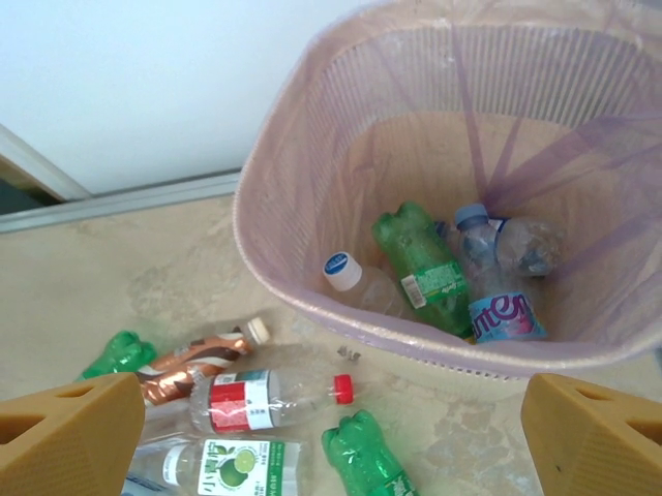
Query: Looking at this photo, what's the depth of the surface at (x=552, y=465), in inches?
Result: 3.3 inches
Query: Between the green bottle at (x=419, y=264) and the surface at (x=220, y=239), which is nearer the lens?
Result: The green bottle at (x=419, y=264)
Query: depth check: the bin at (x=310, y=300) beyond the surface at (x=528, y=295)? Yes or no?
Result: No
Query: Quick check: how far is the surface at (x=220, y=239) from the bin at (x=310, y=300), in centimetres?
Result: 44.2 centimetres
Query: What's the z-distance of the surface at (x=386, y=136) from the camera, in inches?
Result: 15.8 inches
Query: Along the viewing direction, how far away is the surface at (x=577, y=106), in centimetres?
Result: 31.2 centimetres
